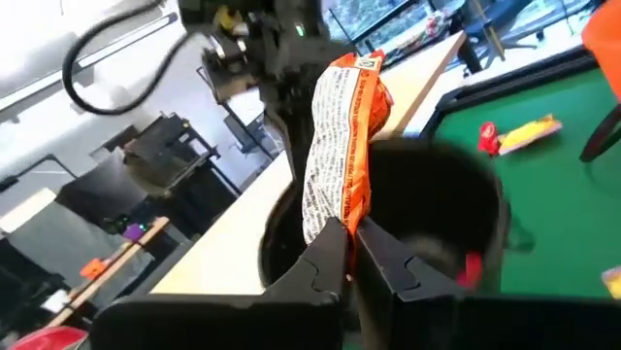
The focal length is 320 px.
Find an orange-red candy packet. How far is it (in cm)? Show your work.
Pixel: (340, 126)
Endpoints: (340, 220), (357, 55)
Size in the image = sqrt((357 - 340)^2 + (220 - 55)^2) = 166 px
True size: about 5.9 cm
Distance from the camera = focal length * true size / size in the image = 320 * 5.9 / 166 = 11.4 cm
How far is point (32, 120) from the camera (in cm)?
344.4
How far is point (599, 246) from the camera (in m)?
0.290
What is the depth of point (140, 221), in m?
3.208
